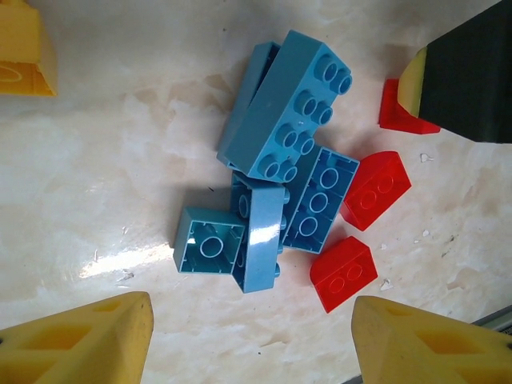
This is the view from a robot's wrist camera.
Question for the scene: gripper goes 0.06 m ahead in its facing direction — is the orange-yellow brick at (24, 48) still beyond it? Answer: Nope
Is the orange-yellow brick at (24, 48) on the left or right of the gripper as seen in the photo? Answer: left
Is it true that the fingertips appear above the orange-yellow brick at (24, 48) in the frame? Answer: Nope
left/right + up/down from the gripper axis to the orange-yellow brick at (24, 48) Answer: 0.078 m to the left; 0.070 m up
